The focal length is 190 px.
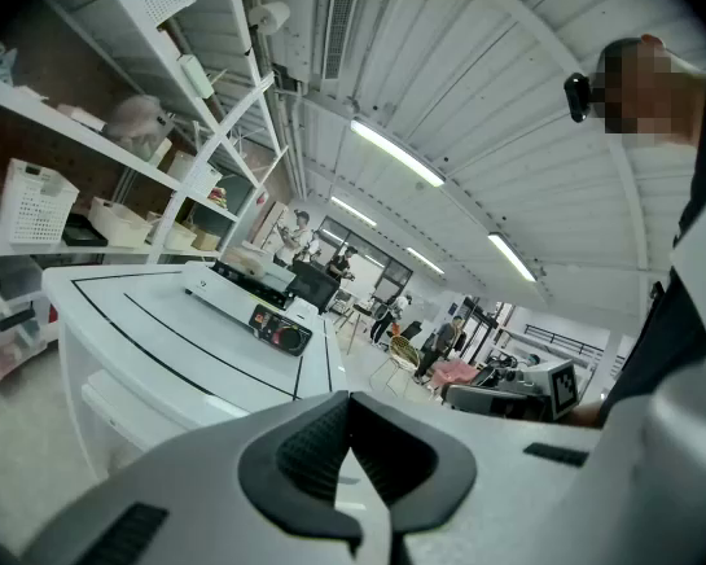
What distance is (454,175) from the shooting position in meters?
2.27

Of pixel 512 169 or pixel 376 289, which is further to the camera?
pixel 376 289

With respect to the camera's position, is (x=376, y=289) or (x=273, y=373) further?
(x=376, y=289)

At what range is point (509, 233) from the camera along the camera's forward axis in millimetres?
2509

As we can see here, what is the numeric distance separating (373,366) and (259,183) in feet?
10.19

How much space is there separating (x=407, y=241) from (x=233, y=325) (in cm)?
472.8

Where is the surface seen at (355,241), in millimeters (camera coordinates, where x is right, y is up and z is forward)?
(65, 1022, 4834)

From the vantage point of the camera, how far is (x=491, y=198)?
219.5cm

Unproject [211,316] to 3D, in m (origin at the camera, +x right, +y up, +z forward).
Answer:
(-0.299, -0.068, 0.356)

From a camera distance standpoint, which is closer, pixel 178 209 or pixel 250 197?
pixel 178 209

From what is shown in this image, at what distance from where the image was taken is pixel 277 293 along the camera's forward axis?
452 mm

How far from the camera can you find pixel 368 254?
4.81m

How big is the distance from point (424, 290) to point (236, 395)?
502.4cm

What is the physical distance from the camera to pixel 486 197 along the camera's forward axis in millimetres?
2239

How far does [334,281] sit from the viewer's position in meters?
1.83

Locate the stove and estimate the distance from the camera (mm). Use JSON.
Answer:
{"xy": [255, 314], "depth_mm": 393}

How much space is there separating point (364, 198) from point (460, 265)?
284.8cm

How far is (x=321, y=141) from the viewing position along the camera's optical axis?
314.7 centimetres
